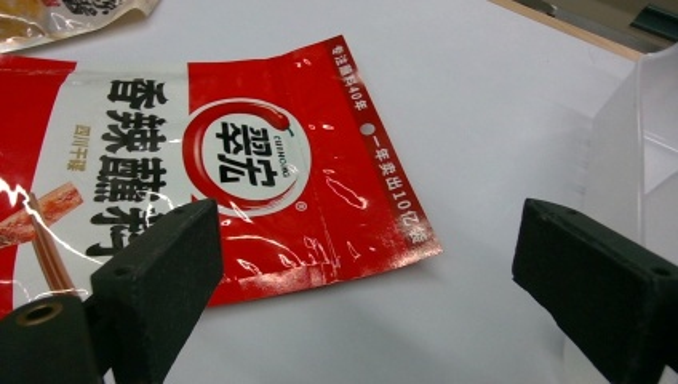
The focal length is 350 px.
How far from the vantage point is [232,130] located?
183mm

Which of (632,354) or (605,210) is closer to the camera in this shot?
(632,354)

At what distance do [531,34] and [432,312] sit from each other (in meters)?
0.30

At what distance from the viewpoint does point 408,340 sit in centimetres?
13.7

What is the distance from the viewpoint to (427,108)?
23.0cm

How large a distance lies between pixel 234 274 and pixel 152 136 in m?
0.08

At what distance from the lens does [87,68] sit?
192 mm

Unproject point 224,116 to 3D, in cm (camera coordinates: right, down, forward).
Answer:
(-6.2, -4.1, 18.9)

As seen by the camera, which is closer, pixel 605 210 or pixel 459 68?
pixel 605 210

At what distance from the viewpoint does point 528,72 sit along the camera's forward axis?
11.04 inches

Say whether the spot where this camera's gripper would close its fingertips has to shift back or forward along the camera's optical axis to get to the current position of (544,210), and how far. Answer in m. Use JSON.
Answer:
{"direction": "back", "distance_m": 0.026}

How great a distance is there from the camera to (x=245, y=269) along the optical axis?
0.14 metres

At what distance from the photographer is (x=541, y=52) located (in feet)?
1.00

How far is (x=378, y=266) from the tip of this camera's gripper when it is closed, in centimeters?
4.5

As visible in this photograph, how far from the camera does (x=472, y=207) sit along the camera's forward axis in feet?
0.61

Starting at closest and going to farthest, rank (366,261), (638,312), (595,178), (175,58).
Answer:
(638,312)
(366,261)
(595,178)
(175,58)

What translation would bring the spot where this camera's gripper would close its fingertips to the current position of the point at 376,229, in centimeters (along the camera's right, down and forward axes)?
(0.8, 1.1, 4.5)

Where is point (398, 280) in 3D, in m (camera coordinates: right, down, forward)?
(0.026, 0.039, 0.152)

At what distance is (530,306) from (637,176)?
7.1cm

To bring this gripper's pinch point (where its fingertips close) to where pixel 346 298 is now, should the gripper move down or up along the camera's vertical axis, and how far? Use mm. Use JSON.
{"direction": "down", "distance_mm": 37}

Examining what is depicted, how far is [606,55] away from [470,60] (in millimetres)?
156

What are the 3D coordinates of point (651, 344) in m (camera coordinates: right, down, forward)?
(0.056, 0.027, 0.062)

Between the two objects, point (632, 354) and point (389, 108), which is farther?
point (389, 108)

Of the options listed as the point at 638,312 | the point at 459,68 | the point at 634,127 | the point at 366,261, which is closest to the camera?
the point at 638,312

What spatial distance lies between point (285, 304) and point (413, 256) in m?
0.06

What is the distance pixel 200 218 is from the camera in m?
0.08
